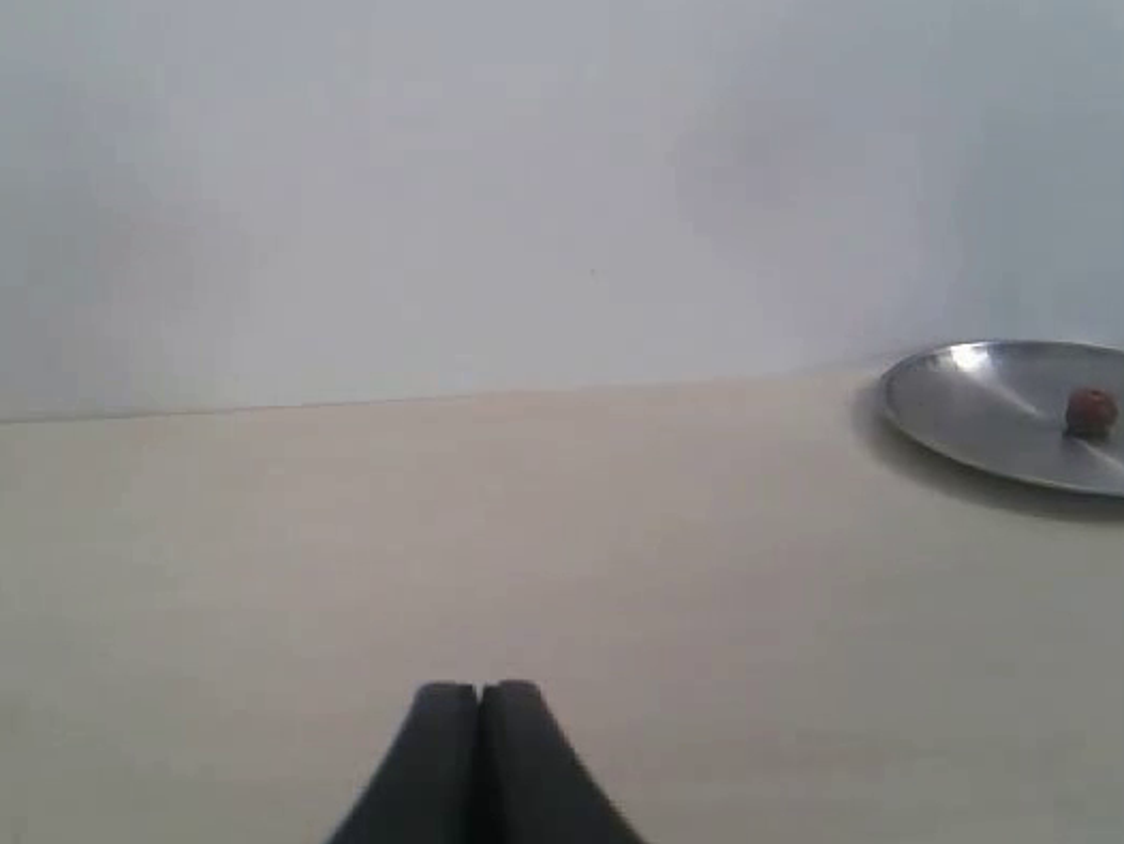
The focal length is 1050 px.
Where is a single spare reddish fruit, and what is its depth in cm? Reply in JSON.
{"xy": [1090, 413], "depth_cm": 57.0}
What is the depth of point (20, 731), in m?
0.418
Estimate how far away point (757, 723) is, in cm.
40.3
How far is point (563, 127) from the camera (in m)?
0.592
